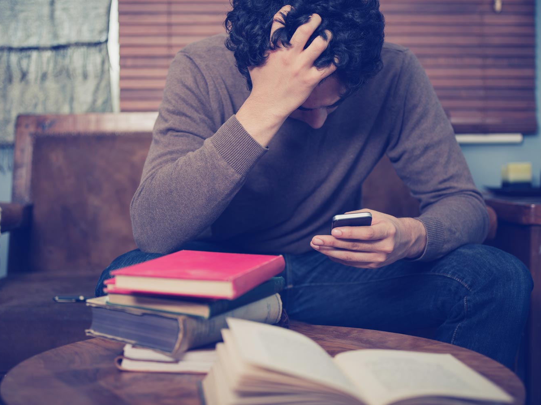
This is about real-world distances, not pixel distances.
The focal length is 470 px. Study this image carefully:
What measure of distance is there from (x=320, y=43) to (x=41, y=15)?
1.43m

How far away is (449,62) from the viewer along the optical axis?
73.0 inches

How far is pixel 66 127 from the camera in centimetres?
166

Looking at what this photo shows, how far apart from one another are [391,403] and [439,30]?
5.70ft

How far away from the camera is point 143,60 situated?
5.99ft

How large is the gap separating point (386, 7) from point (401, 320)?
4.42 ft

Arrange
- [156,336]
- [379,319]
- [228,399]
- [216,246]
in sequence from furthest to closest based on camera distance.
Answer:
[216,246] → [379,319] → [156,336] → [228,399]

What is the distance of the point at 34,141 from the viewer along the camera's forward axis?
1.65 meters

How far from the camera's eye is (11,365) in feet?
3.54

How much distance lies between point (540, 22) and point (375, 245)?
5.24 feet

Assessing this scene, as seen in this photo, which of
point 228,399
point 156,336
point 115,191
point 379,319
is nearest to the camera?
point 228,399

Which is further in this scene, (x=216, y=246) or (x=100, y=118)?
(x=100, y=118)

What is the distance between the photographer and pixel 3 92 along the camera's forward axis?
179 centimetres

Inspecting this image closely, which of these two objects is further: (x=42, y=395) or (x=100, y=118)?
(x=100, y=118)

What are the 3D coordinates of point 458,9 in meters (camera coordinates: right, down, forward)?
(0.73, -0.76, 1.85)

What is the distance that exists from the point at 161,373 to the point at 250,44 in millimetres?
598

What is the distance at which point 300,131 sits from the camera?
112cm

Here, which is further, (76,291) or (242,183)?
(76,291)

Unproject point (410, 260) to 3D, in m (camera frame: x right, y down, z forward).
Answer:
(0.27, 0.11, 0.92)

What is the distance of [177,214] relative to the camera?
833mm

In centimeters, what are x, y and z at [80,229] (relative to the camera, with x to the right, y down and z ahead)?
(-65, 9, 158)

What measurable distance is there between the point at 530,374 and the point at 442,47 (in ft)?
4.00

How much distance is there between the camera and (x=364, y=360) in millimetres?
526
